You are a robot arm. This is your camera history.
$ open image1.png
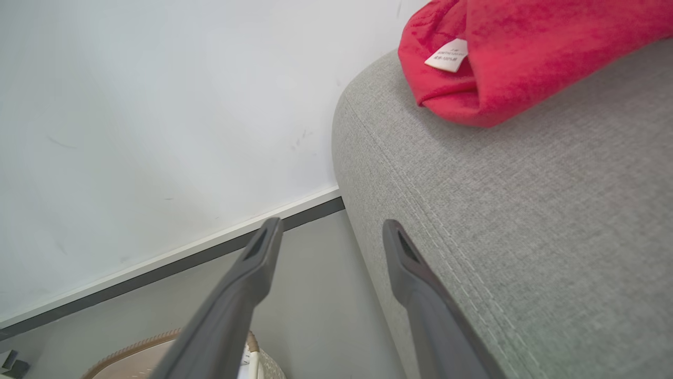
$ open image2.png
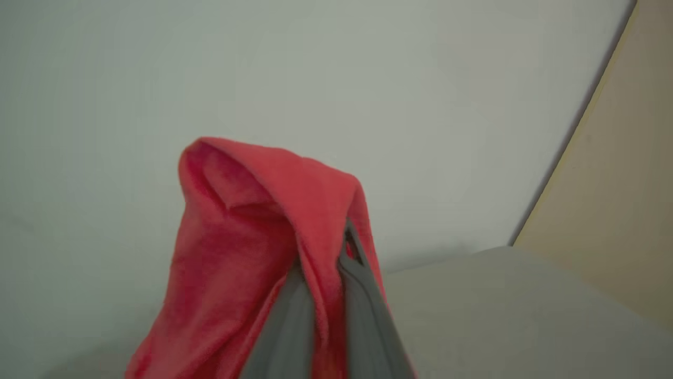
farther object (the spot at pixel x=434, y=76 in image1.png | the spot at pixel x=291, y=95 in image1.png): The spot at pixel x=291, y=95 in image1.png
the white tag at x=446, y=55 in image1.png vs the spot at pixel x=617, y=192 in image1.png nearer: The spot at pixel x=617, y=192 in image1.png
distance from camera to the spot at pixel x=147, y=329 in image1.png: 54.4 centimeters
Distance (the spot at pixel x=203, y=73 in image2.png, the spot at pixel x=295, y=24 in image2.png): 13.3 centimeters
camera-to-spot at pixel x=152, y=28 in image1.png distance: 33.6 centimeters
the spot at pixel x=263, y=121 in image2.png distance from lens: 37.0 centimeters
